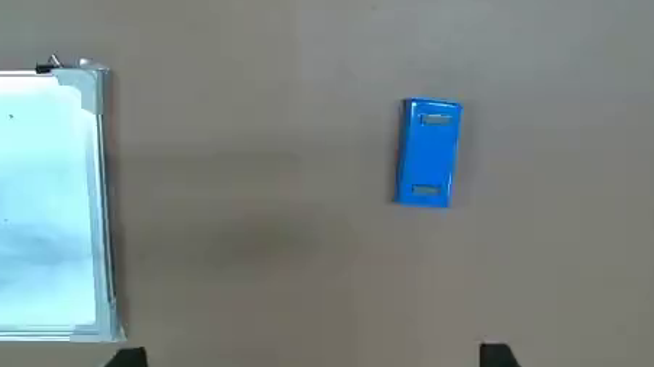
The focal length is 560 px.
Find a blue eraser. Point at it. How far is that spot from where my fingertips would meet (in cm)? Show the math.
Where the fingertips would meet: pixel (319, 348), depth ≈ 15.6 cm
Blue eraser: pixel (429, 128), depth ≈ 55.8 cm
Forward = object depth - fingertip depth = 55.8 - 15.6 = 40.2 cm
Right of the fingertips ≈ 8.8 cm
Down from the fingertips ≈ -7.8 cm
Total distance = √(forward² + right² + down²) = √(40.2² + 8.8² + (-7.8)²) = 41.9 cm
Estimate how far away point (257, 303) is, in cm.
62.0
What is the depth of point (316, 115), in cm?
59.2
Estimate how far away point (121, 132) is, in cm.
59.6
